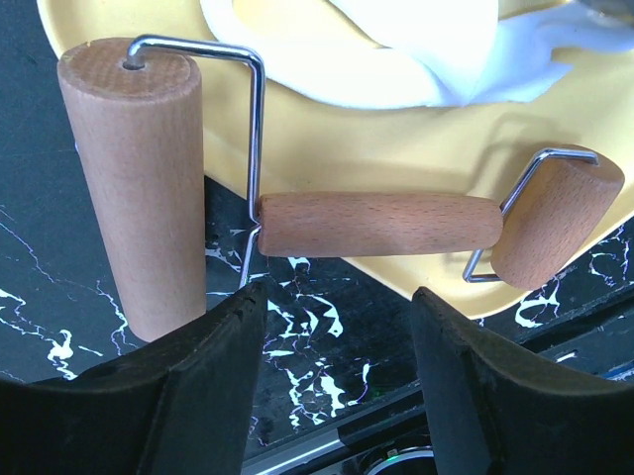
<question>depth of point <249, 227>
Tell me briefly.</question>
<answer>Roughly 17.8cm.</answer>
<question>What's the camera's distance to point <206, 26>? Tell me briefly.</question>
<answer>Maybe 12.9cm.</answer>
<question>depth from camera for point <581, 317>
Tell me briefly.</question>
<answer>About 25.4cm from the camera.</answer>
<question>Compute the depth of point <50, 81> in camera coordinates. Tell me briefly.</question>
<answer>Estimated at 13.6cm.</answer>
<question>What is the distance between point <234, 37> and point <50, 81>, measured point to point? Tell me briefly.</question>
<answer>Around 5.9cm.</answer>
